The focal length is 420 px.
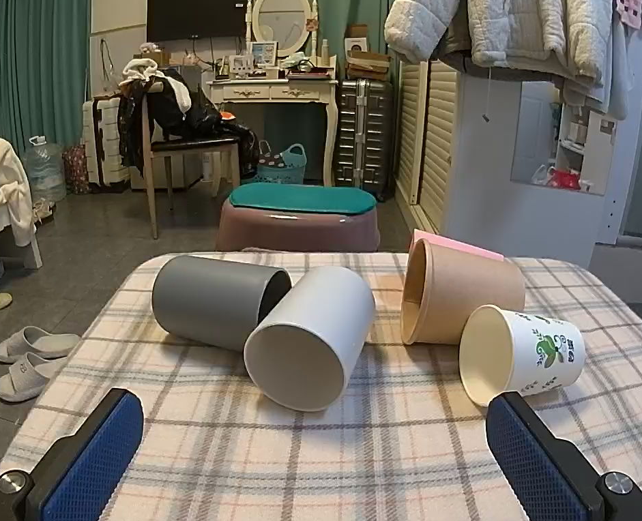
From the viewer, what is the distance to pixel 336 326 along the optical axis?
0.864ft

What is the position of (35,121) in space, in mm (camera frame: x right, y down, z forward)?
(-2368, -1190, 2781)

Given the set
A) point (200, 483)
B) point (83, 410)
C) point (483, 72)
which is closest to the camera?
point (200, 483)

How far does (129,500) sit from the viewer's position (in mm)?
194

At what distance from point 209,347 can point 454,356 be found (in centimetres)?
20.5

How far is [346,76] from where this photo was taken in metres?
2.26

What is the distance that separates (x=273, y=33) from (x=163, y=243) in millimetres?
1552

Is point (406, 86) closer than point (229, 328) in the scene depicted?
No

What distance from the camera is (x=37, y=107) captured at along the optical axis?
8.979 feet

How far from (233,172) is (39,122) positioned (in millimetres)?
2315

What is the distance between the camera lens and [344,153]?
2.37 meters

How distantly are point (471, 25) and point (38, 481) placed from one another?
3.685 ft

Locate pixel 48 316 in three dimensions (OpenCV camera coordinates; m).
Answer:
(-0.948, 0.186, 1.230)

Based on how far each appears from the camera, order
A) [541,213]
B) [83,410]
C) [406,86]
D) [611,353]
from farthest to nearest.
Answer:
[406,86]
[541,213]
[611,353]
[83,410]

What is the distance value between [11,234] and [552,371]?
6.224ft

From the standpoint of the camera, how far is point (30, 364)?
2.936 ft

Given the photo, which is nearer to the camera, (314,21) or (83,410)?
(83,410)

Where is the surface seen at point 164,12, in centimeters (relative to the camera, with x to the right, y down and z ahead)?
(-105.7, -170.3, 236.4)

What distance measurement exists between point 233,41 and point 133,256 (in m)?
1.65

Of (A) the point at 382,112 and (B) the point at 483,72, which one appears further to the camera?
(A) the point at 382,112

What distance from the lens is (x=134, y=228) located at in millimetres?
1985

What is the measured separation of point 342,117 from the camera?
90.03 inches

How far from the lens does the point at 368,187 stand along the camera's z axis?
7.993 ft
